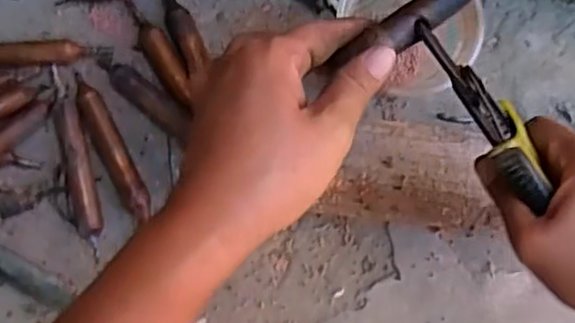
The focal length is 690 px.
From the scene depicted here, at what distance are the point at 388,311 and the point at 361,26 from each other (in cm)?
26.7

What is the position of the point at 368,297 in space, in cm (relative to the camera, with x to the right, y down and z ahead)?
(6.2, 10.4, 53.3)

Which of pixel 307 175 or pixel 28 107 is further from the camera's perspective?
pixel 28 107

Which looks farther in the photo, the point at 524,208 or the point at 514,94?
the point at 514,94

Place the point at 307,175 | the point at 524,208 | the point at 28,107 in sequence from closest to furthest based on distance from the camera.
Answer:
the point at 307,175 < the point at 524,208 < the point at 28,107

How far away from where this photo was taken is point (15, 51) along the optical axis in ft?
1.69

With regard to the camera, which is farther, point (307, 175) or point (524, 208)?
point (524, 208)

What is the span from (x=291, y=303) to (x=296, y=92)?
26.3 cm

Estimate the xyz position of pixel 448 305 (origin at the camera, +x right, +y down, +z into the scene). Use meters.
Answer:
(0.123, 0.110, 0.532)

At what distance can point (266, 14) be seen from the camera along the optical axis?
21.29 inches

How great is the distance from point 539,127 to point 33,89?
0.36 meters

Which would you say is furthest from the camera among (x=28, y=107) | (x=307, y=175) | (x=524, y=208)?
(x=28, y=107)

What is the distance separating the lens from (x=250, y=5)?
0.54m

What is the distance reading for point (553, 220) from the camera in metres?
0.35

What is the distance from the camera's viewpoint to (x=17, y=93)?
1.675ft

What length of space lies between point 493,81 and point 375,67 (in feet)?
0.83

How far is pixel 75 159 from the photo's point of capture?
51.6cm

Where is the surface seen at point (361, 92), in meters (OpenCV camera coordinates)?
(0.035, -0.033, 0.323)

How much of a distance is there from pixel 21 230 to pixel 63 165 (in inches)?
2.19

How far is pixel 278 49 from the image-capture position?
30.8 cm

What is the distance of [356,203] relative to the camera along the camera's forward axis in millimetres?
489

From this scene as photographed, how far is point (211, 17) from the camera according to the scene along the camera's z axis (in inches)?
21.33

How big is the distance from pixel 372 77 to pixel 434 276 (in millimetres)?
252
